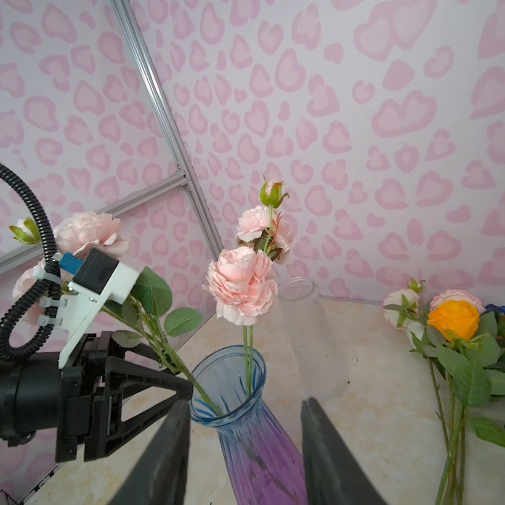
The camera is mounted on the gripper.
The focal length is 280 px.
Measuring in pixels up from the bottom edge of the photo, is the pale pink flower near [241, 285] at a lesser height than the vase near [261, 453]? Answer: No.
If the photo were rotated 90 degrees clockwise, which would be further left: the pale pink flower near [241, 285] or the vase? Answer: The vase.
